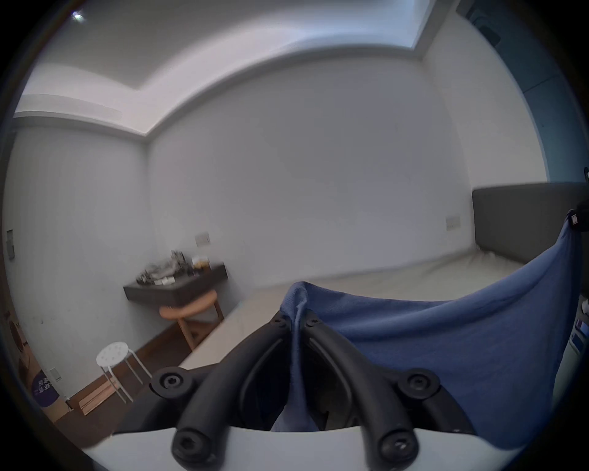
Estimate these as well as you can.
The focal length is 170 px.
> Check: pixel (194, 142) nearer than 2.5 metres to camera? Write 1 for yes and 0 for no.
1
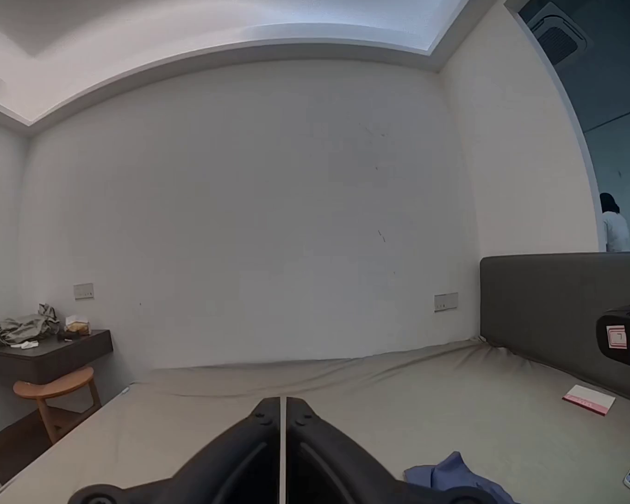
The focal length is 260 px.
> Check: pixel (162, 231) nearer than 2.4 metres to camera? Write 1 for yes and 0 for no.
1
